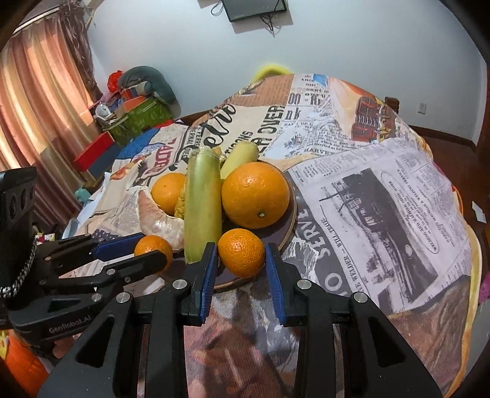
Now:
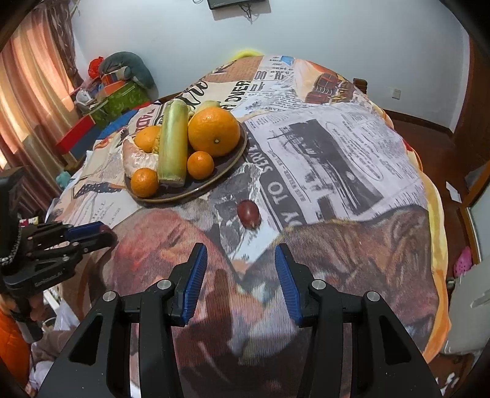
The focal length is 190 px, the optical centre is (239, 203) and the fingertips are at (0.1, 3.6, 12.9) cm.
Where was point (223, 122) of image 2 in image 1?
[269, 191]
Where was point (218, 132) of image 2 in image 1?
[264, 204]
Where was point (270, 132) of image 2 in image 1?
[322, 190]
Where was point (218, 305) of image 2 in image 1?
out of view
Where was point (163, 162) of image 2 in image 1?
[191, 241]
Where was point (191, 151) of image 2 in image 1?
[227, 224]
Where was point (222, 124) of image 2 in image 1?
[269, 194]
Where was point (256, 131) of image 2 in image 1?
[305, 187]
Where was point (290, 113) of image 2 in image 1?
[340, 158]
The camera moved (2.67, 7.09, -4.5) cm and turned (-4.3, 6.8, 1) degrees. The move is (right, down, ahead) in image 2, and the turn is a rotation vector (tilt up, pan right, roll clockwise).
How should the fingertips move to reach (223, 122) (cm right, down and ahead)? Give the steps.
Same point in image 1: (269, 191)
Lens distortion: too large to triangulate
Depth by eye ≈ 20.8 cm
Right of the camera ≈ -1.9 cm
Down from the camera ≈ -9.4 cm
From the fingertips = (right, down, depth) - fingertips = (-1.9, -9.4, 20.8) - (0.1, 3.6, 12.9) = (-2.0, -13.0, 7.9) cm
Between the fingers? no
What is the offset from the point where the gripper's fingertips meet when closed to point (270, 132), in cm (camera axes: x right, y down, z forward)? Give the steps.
Same point in image 1: (322, 190)
Lens distortion: too large to triangulate
Depth by eye ≈ 26.3 cm
Right of the camera ≈ 4.5 cm
Down from the camera ≈ -10.4 cm
From the fingertips = (right, down, depth) - fingertips = (4.5, -10.4, 26.3) - (0.1, 3.6, 12.9) = (4.4, -14.0, 13.4) cm
Between the fingers? no
